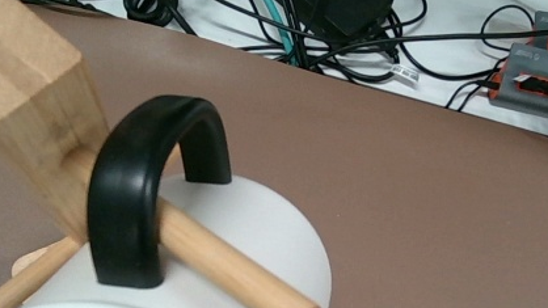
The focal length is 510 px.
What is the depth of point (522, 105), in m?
0.579
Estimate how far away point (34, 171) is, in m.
0.125
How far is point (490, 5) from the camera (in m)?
0.635
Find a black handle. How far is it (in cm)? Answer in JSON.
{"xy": [135, 152], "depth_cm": 11.3}
